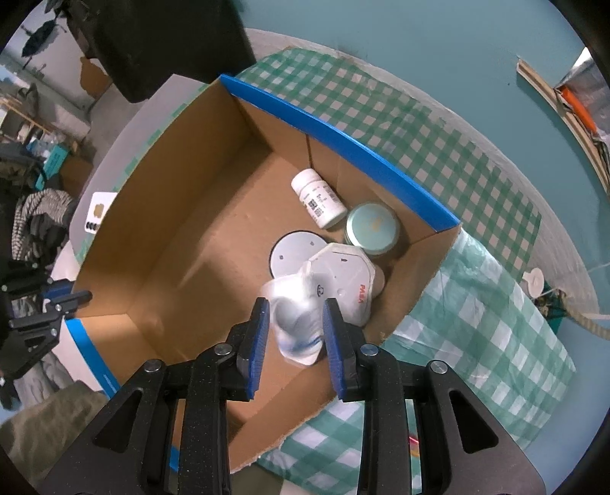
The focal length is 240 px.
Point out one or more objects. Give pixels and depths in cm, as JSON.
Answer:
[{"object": "green tin", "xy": [371, 228], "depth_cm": 17.1}, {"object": "white pill bottle", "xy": [295, 321], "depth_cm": 14.7}, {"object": "round black-rimmed disc", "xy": [291, 249], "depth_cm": 21.1}]

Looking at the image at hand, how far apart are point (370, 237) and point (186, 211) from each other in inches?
8.24

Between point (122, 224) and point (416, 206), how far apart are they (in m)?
0.251

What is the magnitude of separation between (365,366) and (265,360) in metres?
0.185

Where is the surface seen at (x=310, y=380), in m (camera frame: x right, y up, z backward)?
(0.013, -0.111, -0.171)

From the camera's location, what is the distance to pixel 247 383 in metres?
0.067

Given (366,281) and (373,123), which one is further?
(373,123)

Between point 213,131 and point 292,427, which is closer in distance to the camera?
point 292,427

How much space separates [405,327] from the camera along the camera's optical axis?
216mm

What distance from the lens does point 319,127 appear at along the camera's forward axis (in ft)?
0.475

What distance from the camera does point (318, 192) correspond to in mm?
215

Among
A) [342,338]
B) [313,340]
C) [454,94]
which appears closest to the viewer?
[342,338]

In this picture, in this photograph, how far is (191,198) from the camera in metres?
0.251

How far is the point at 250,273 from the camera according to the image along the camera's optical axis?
0.804 ft

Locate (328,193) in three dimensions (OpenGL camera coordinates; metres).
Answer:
(0.031, 0.050, -0.215)

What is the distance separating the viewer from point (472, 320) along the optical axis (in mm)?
204

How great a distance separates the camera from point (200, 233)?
26.0 centimetres

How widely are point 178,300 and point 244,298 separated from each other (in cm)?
8.7
